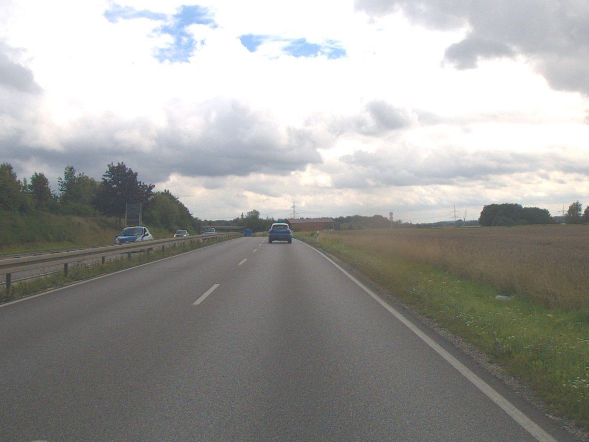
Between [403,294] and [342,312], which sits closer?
[342,312]

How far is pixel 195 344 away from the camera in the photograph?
8313 mm

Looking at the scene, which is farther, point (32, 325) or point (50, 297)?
point (50, 297)

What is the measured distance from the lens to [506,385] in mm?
6090

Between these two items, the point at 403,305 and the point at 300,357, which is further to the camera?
the point at 403,305

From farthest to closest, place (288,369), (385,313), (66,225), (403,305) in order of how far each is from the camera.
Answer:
(66,225), (403,305), (385,313), (288,369)

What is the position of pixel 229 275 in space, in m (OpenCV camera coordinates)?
(-1.88, 1.51, 18.92)

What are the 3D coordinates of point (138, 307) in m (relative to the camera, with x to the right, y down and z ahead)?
(-2.87, 1.51, 12.07)

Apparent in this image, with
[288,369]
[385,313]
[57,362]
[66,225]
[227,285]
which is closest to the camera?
[288,369]

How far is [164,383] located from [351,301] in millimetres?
6989

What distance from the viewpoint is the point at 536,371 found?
21.5 feet

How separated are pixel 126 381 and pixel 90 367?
858 millimetres

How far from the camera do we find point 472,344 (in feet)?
27.7

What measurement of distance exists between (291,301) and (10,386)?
6993mm

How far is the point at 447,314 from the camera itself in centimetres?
1061

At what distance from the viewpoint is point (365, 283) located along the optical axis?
16.4m

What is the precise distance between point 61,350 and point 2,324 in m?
2.96

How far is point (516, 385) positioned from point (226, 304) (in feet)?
22.6

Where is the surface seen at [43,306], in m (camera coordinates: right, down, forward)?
(-4.73, 1.54, 12.44)

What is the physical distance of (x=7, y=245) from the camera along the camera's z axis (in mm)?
57990

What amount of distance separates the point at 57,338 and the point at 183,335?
5.51ft

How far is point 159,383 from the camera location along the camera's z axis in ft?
20.9

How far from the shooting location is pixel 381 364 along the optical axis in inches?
280
